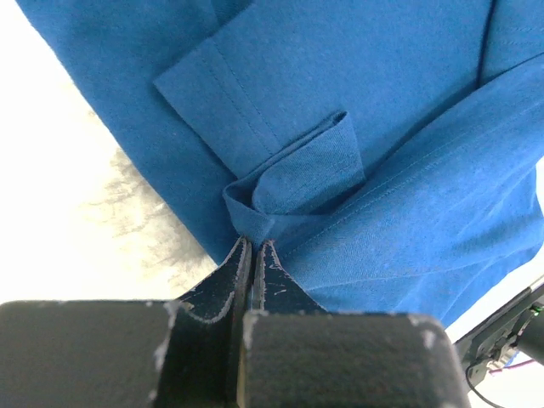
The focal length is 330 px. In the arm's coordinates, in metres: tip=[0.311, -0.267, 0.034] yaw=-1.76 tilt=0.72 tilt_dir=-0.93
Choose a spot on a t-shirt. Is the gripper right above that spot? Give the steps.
T-shirt: pixel (340, 85)
Spot straight below the gripper: (242, 232)
Gap right in the image ≈ 0.048 m
Gap up in the image ≈ 0.067 m
Image right, in the arm's axes = (cos(yaw), sin(yaw)) = (cos(-1.76), sin(-1.76)) = (-0.188, -0.982)
Image up, in the arm's axes = (-sin(yaw), cos(yaw)) = (0.982, -0.188)
Move = gap right * image right + gap up * image up = 0.048 * (-0.188, -0.982) + 0.067 * (0.982, -0.188) = (0.057, -0.060) m
Target = tip + move = (0.311, -0.267) + (0.057, -0.060) = (0.368, -0.327) m
Length of the move = sqrt(0.057^2 + (-0.060)^2) = 0.083 m
Lined up (within 0.02 m)? 0.083 >= 0.02, so no
